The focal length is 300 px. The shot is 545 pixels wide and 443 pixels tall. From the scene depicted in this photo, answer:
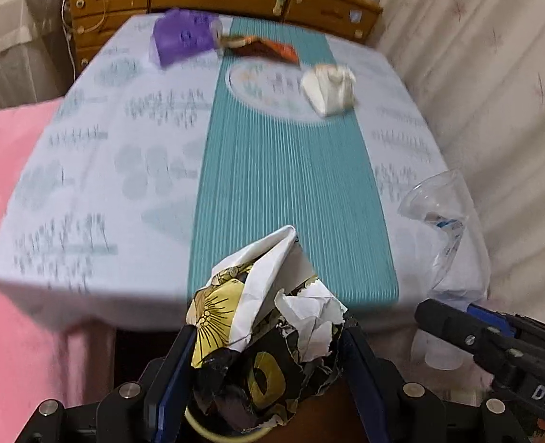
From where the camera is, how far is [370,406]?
0.065m

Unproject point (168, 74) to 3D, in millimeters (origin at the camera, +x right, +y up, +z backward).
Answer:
(-166, 244, -415)

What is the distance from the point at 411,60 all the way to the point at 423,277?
787 mm

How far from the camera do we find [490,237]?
0.499m

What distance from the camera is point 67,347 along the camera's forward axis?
32.3 centimetres

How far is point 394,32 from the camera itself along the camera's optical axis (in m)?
0.831

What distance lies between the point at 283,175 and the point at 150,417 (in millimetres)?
307

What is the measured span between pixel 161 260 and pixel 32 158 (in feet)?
0.826

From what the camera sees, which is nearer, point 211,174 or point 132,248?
point 132,248

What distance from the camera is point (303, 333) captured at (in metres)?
0.091

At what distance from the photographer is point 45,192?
0.269 m

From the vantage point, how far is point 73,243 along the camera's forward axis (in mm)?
247

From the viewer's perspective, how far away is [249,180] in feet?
1.077

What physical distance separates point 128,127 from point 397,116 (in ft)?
1.464

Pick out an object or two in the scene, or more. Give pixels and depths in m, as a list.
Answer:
- cloth-covered table (90,182): 0.286 m

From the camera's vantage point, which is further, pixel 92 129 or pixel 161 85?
pixel 161 85

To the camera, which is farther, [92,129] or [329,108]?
[329,108]

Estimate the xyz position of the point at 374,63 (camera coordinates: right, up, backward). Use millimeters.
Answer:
(240, 384, -602)
